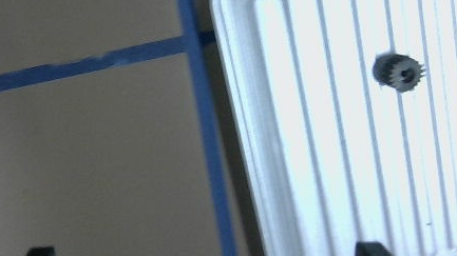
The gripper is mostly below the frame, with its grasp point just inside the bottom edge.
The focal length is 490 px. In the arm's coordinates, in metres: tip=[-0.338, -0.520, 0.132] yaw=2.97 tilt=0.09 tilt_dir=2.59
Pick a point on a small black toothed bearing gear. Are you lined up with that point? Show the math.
Small black toothed bearing gear: pixel (397, 71)
Where the gripper would land: (165, 139)
Error right in the picture ≈ 0.141 m
Error up in the picture ≈ 0.039 m
Picture right, in the arm's axes = (cos(yaw), sin(yaw)) = (cos(2.97), sin(2.97)) = (-0.985, 0.171)
Picture up, in the arm's axes = (-sin(yaw), cos(yaw)) = (-0.171, -0.985)
Move = error right · picture right + error up · picture up = 0.141 · (-0.985, 0.171) + 0.039 · (-0.171, -0.985) = (-0.146, -0.014) m
Target = tip + move = (-0.338, -0.520) + (-0.146, -0.014) = (-0.484, -0.534) m
Distance to move = √((-0.146)² + (-0.014)²) = 0.147 m
Lined up (within 0.02 m)? 0.147 ≥ 0.02, so no
